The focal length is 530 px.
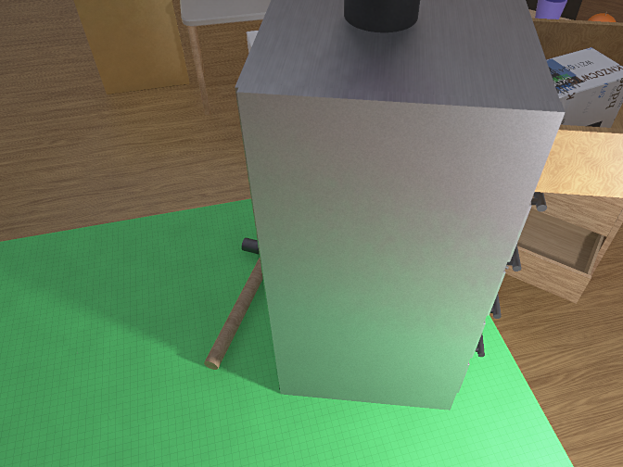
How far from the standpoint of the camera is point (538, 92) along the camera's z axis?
44.0 cm

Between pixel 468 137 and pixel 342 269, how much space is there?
21.9 centimetres

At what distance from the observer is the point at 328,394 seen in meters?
0.830

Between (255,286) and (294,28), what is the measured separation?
0.546 m

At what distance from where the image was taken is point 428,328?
0.664m

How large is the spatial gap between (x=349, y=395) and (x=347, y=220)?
15.32 inches

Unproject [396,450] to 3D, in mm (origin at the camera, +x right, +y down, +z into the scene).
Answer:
(126, 323, 782)

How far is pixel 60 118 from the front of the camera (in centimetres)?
252.6

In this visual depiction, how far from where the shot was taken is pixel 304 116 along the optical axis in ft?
1.492

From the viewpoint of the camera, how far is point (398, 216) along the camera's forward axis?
0.527m

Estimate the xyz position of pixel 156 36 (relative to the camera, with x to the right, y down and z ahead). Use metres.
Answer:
(-0.720, -0.915, 2.499)

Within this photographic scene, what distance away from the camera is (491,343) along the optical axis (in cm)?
90.0

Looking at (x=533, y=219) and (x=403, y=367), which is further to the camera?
(x=533, y=219)

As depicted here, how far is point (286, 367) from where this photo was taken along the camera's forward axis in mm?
782

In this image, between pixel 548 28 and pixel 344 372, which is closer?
pixel 548 28

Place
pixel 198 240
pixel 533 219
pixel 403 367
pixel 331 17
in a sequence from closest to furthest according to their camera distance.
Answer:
pixel 331 17
pixel 403 367
pixel 198 240
pixel 533 219

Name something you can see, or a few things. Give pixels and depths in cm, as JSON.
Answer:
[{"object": "hammer", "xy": [236, 309], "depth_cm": 93.2}]

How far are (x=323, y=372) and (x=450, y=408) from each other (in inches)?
8.35
